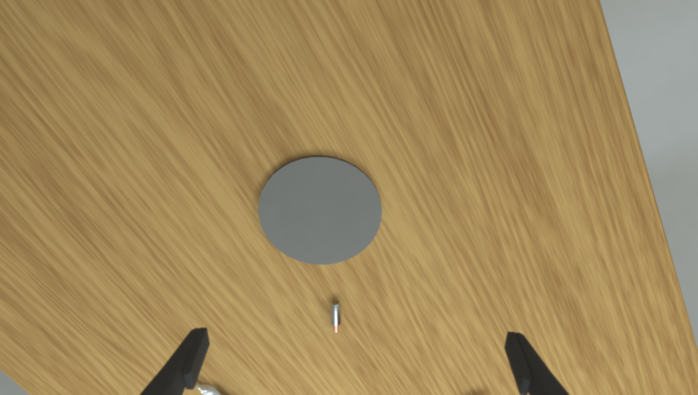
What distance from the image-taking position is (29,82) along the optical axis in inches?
14.79

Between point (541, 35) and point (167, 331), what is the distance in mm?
417

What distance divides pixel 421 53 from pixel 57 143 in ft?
0.956

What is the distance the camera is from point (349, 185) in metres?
0.412

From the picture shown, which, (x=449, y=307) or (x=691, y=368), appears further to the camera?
(x=691, y=368)

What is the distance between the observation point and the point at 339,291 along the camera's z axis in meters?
0.467

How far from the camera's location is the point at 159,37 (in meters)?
0.361

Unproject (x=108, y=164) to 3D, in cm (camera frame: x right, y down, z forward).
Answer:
(-19.4, -2.7, 40.6)

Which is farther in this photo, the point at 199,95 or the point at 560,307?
the point at 560,307

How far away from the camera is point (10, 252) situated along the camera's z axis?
1.461 ft

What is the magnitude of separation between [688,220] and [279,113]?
4.715 ft

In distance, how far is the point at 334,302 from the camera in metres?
0.466

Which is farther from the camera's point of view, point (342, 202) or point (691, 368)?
point (691, 368)

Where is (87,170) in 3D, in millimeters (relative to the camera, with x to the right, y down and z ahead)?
(-212, -22, 409)

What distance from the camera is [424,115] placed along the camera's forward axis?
38.8 centimetres

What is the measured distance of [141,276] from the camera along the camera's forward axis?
45.8cm

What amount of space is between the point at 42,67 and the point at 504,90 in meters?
0.342

